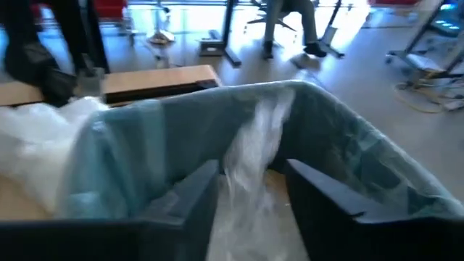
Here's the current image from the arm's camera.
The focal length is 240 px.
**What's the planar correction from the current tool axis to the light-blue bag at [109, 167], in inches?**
It's 3.9 inches to the left and 1.1 inches down in the gripper's frame.

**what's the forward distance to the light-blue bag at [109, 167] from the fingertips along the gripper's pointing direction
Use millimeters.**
That'd be 52 millimeters.

